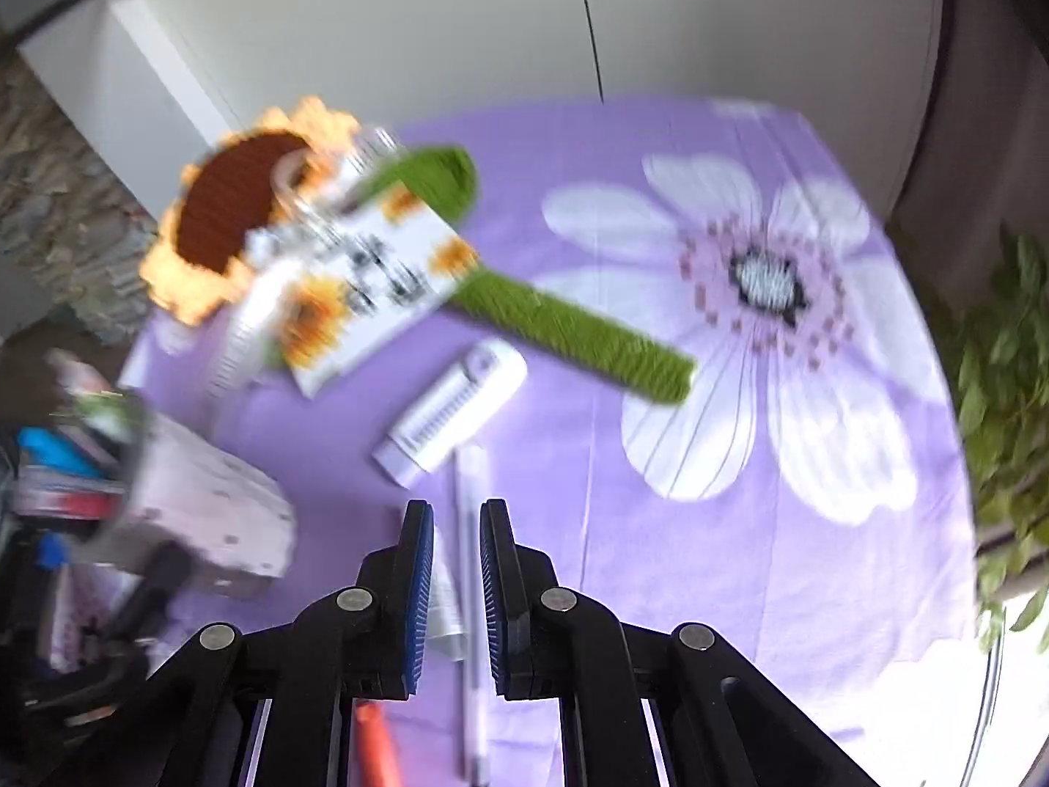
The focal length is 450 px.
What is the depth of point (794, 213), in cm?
20.5
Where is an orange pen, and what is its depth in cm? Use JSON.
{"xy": [374, 743], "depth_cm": 14.0}
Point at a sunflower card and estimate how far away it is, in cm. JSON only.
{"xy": [391, 263], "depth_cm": 22.6}
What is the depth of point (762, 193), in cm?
21.9
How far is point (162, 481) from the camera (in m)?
0.132
